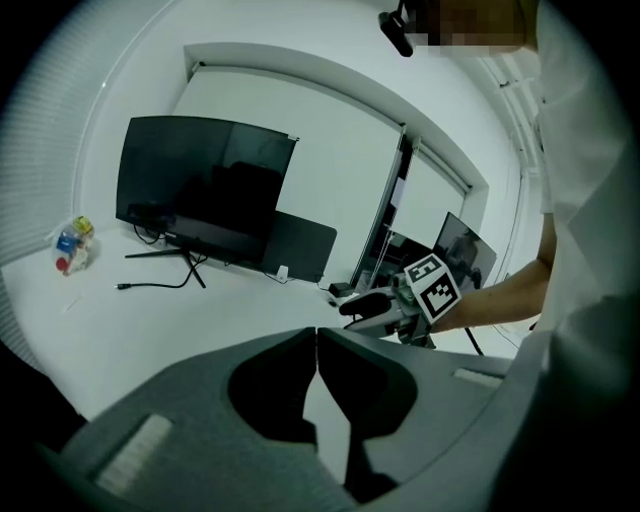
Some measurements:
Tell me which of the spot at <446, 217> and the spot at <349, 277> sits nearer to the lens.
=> The spot at <446, 217>.
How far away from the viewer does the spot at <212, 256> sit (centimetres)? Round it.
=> Approx. 54 cm.
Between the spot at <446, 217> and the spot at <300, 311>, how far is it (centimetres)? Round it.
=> Approx. 62 cm.
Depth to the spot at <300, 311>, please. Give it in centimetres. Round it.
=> Approx. 45 cm.
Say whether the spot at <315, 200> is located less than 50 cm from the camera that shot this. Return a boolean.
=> False
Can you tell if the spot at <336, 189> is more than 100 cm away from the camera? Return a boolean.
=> False
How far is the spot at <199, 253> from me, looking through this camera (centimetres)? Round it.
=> Approx. 52 cm.
